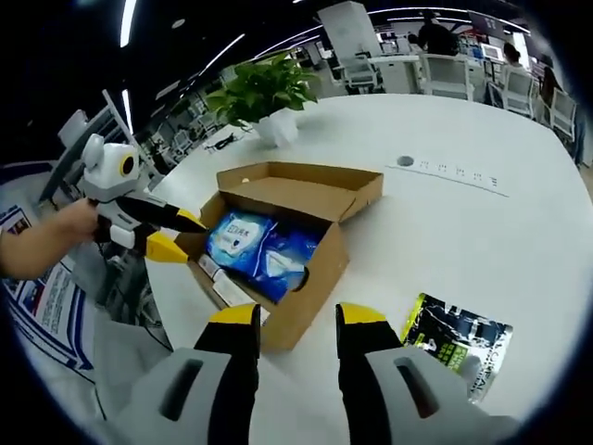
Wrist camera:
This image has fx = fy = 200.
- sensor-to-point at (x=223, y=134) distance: 127.5 centimeters
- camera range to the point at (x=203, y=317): 29.9 centimeters
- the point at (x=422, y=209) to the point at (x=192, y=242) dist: 44.2 centimeters
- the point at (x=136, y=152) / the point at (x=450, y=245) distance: 45.3 centimeters
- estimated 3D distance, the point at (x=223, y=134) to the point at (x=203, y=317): 131.7 centimeters
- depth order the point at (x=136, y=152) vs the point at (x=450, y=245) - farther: The point at (x=450, y=245)
